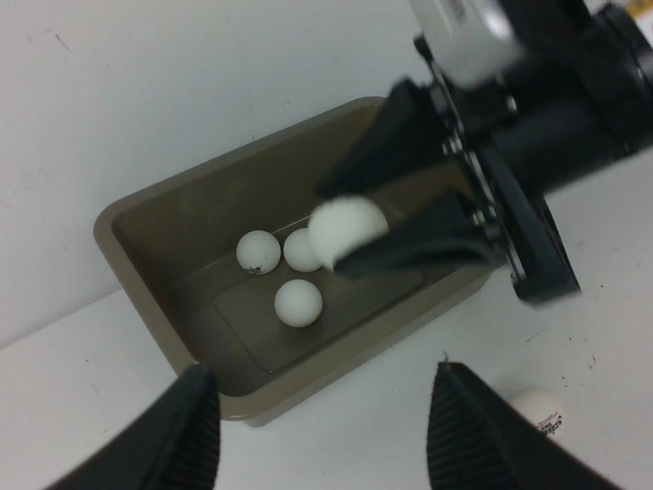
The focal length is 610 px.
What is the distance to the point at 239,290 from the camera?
544 millimetres

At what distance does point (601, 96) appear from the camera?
199 millimetres

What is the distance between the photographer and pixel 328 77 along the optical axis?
21.93 inches

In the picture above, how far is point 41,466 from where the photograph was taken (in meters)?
0.437

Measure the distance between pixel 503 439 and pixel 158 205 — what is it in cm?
44.1

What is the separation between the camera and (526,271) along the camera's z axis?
0.236 m

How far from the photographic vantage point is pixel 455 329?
52.0 cm

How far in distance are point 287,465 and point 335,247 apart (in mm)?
218

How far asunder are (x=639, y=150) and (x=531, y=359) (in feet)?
1.021

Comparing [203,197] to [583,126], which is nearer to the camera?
[583,126]

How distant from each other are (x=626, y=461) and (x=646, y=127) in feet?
1.045

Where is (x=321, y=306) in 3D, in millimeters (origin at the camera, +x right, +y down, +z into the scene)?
(-4, 51, 502)

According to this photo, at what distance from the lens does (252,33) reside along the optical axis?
1.559 feet

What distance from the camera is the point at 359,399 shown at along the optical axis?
47.4 cm

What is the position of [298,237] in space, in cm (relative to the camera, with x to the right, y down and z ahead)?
(-2.5, -0.6, 54.9)

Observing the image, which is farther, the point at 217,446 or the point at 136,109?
the point at 136,109

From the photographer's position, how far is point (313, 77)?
545 mm

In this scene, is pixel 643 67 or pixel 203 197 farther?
pixel 203 197

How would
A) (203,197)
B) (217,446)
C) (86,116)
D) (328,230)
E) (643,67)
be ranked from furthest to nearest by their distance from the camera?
(203,197), (86,116), (328,230), (643,67), (217,446)

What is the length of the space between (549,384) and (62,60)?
0.423 m

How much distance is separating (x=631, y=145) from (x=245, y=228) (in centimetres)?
39.1

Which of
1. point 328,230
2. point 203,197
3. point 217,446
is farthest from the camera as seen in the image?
point 203,197

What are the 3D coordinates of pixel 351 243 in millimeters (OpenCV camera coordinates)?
(11, -1, 284)
